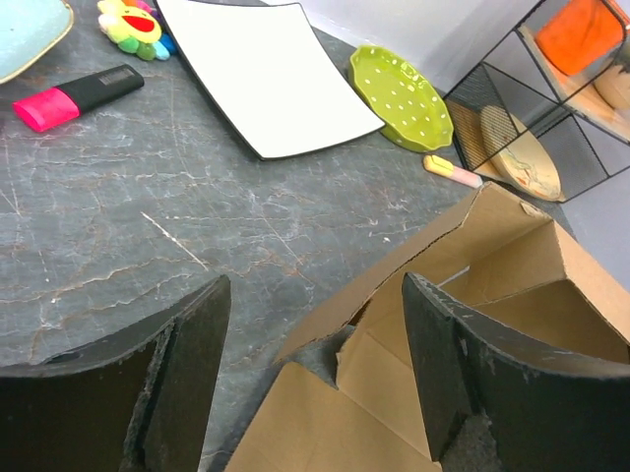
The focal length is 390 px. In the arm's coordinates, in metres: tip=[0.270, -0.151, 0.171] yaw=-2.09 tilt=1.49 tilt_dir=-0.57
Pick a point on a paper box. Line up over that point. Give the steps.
Paper box: pixel (512, 290)
Spot straight below the gripper: (195, 377)
Error right in the picture: about 0.131 m
Error up in the picture: about 0.030 m
Picture right, in the arm's axes = (cos(yaw), sin(yaw)) = (cos(-2.09), sin(-2.09)) = (-0.496, -0.868)
Picture up, in the arm's axes = (-sin(yaw), cos(yaw)) = (0.868, -0.496)
Move = error right * picture right + error up * picture up = 0.131 * (-0.496, -0.868) + 0.030 * (0.868, -0.496) = (-0.039, -0.129) m
Target = tip + move = (0.270, -0.151) + (-0.039, -0.129) = (0.231, -0.280) m
Distance to move = sqrt((-0.039)^2 + (-0.129)^2) = 0.135 m
Lined up to begin with (within 0.02 m)? 0.135 >= 0.02, so no
